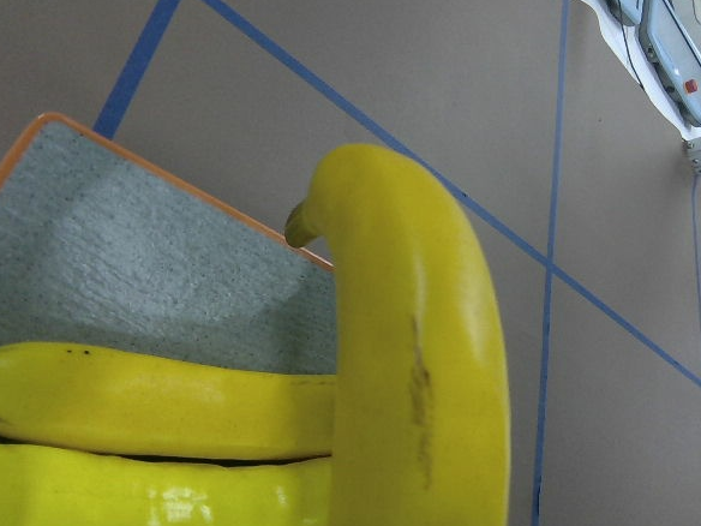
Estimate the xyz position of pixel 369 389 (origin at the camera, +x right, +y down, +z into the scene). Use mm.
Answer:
(4, 27, 118)

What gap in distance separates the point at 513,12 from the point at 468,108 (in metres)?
0.174

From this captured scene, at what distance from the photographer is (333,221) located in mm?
148

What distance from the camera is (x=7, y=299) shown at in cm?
19.1

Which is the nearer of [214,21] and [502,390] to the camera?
[502,390]

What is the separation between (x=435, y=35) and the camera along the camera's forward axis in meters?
0.488

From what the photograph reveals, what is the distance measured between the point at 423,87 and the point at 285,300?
0.899 feet

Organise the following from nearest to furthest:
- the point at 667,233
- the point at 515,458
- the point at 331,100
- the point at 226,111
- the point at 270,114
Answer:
the point at 226,111, the point at 270,114, the point at 331,100, the point at 515,458, the point at 667,233

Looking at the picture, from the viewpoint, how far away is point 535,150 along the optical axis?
56.7cm

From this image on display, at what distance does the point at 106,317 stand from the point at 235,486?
3.19 inches

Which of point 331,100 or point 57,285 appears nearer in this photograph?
point 57,285

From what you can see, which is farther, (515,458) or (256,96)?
(515,458)

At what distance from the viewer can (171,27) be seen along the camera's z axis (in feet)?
1.034

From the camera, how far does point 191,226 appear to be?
0.237m

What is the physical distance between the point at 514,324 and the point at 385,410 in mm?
388

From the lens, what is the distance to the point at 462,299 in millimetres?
122

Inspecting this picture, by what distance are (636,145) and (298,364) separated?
67.7cm

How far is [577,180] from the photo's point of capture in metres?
0.615

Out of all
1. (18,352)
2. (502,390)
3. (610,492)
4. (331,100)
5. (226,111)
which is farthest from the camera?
(610,492)

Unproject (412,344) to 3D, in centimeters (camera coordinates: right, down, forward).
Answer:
(1.3, 1.7, 11.6)

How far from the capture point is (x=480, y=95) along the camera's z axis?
1.702ft

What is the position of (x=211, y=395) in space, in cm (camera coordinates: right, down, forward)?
(-5.4, 5.2, 21.8)

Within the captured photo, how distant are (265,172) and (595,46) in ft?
1.945
